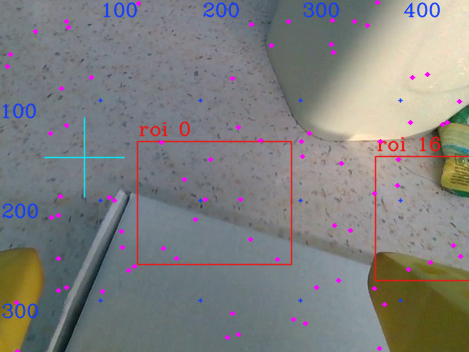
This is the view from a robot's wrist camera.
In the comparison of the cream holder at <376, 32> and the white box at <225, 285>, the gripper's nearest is the white box.
